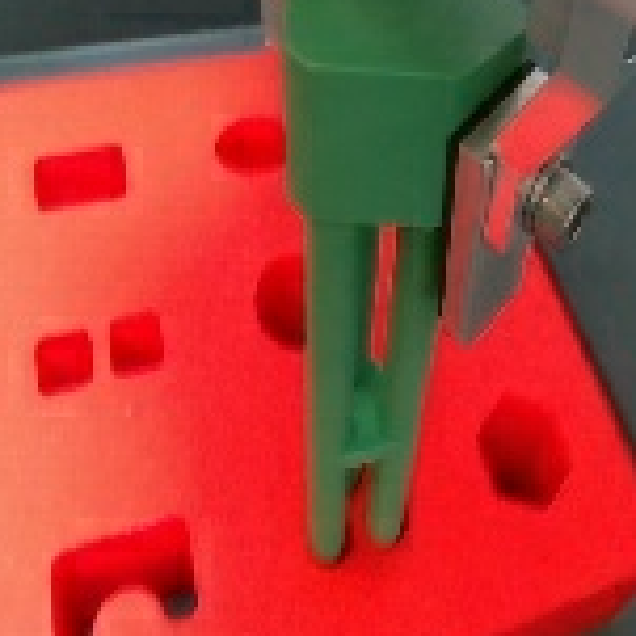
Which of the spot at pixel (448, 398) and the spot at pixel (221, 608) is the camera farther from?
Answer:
spot at pixel (448, 398)
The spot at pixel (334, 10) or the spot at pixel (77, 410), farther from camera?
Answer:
spot at pixel (77, 410)
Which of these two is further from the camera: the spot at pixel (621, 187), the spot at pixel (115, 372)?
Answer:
spot at pixel (621, 187)
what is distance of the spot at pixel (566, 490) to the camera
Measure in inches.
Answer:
9.1
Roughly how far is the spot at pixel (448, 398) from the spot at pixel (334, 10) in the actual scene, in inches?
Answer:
5.9
